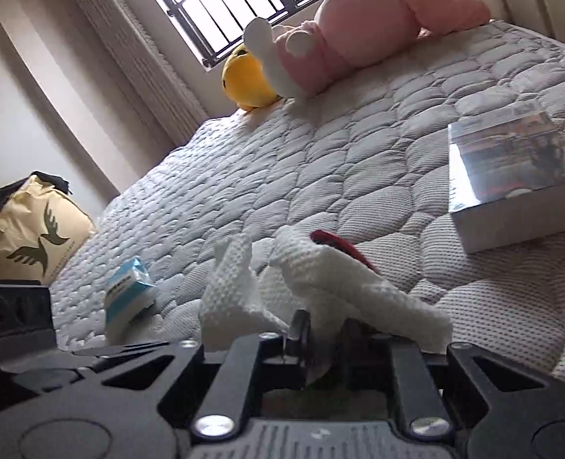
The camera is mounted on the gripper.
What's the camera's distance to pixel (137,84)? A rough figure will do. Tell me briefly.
8 ft, roughly.
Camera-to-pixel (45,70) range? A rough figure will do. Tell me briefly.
Roughly 6 ft from the viewpoint.
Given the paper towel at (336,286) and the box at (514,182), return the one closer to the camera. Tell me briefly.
The nearer one is the paper towel.
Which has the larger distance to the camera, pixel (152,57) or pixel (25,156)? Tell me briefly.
pixel (152,57)
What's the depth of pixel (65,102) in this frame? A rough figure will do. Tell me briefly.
Around 6 ft.
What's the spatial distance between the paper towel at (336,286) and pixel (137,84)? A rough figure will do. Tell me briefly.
Estimated: 9 ft.
